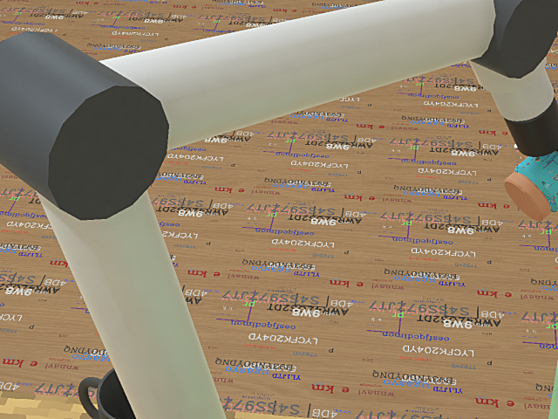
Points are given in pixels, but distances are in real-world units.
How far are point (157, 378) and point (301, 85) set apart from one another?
0.246 meters

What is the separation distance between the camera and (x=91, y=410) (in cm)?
114.7

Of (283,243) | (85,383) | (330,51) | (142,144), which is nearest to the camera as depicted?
(142,144)

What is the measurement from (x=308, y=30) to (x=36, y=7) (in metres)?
3.173

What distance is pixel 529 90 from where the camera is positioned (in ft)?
3.636

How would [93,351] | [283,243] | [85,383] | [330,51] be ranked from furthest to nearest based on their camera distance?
1. [283,243]
2. [93,351]
3. [85,383]
4. [330,51]

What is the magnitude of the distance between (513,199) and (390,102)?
2.084 metres

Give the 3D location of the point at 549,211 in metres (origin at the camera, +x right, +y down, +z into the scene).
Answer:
(0.287, 0.002, 1.205)

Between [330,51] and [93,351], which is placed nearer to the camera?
[330,51]

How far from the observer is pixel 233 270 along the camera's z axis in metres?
2.715

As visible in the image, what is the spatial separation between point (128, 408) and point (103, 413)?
0.088 m

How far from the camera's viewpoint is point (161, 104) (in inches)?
29.17

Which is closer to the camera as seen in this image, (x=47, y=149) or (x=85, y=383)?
(x=47, y=149)

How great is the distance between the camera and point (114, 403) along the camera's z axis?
3.714 feet

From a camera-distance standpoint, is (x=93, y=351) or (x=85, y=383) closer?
(x=85, y=383)

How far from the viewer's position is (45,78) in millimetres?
690

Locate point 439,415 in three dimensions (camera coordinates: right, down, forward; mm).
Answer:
(329, 420, 2323)

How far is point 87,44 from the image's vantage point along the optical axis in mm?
3641

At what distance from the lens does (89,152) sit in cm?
68.6

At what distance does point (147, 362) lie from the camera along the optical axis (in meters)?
0.845

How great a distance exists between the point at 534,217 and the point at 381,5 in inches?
15.23

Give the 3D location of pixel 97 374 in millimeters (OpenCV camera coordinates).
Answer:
(-392, 355, 2450)

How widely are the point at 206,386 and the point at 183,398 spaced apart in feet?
0.085
